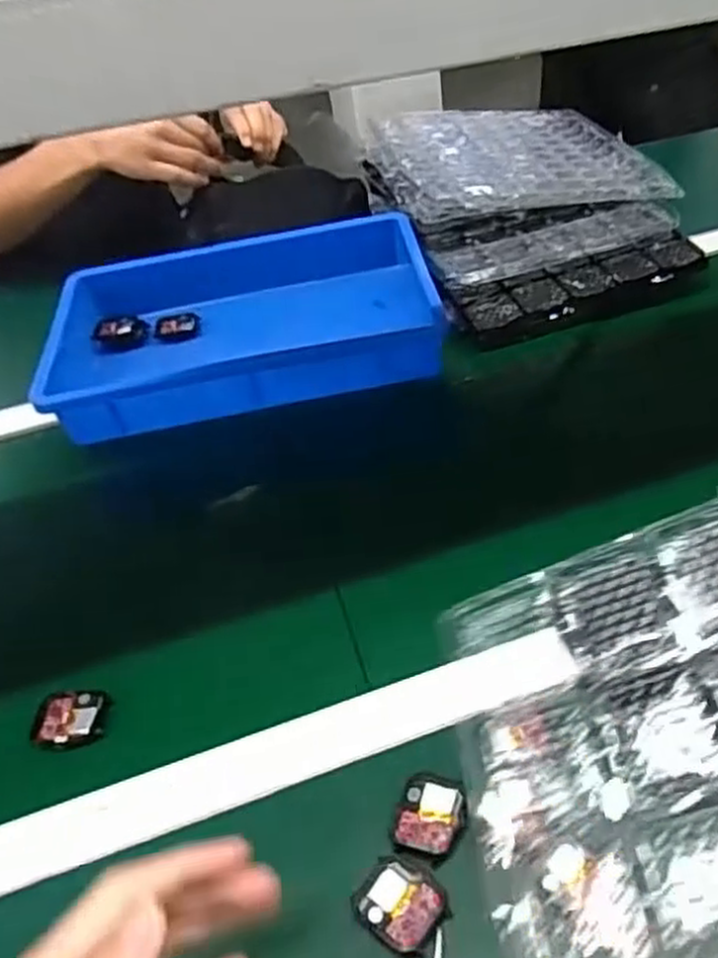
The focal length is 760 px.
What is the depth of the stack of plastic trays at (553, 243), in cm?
89.5
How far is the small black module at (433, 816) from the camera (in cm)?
43.5
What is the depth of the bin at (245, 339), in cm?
79.0
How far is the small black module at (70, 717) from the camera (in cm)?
50.3
